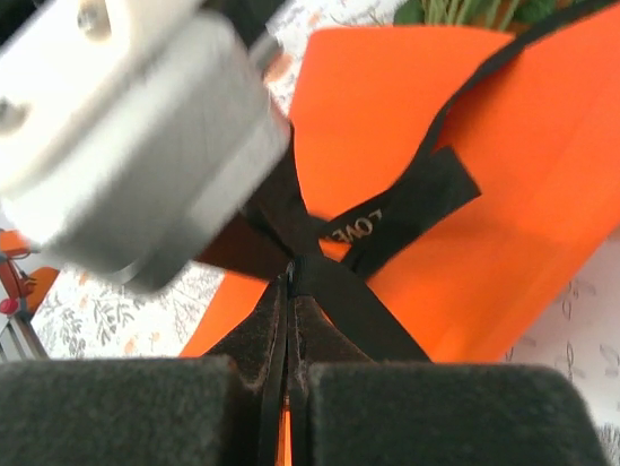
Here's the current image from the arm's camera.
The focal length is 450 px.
Input: What is the depth value of the surface at x=503, y=109?
1) 9 in 2) 16 in
Output: 1
Input: Is the surface at x=476, y=170 less than 20 in out from the lens?
1) No 2) Yes
Output: 2
Input: Pick the farther one: the surface at x=352, y=305 or the surface at x=560, y=322.
1) the surface at x=352, y=305 2) the surface at x=560, y=322
Output: 2
Input: Camera distance of the surface at x=564, y=298?
1) 9 in 2) 2 in 3) 5 in
Output: 1
Input: Can you tell if the surface at x=342, y=65 is more than 20 in away from the camera?
1) Yes 2) No
Output: 2
Input: The surface at x=585, y=143 — depth?
1) 6 in 2) 4 in 3) 8 in 4) 3 in
Output: 3
Input: Measure the surface at x=560, y=322 to the surface at x=352, y=305, straight line.
1) 10 in 2) 18 in 3) 6 in
Output: 3
